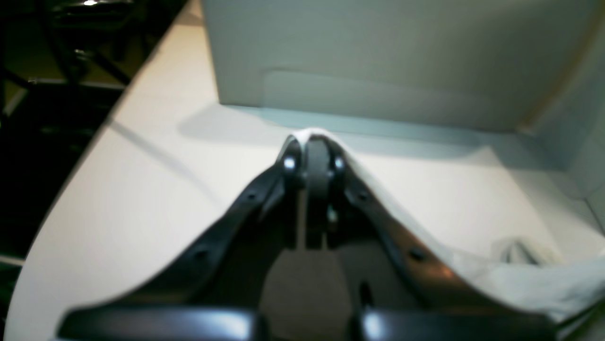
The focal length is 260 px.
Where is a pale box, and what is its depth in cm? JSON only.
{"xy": [378, 61], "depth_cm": 51.9}
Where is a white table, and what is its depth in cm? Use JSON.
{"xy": [142, 199], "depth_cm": 41.5}
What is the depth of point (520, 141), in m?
0.64
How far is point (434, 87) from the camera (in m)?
0.56
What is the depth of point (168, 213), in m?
0.40
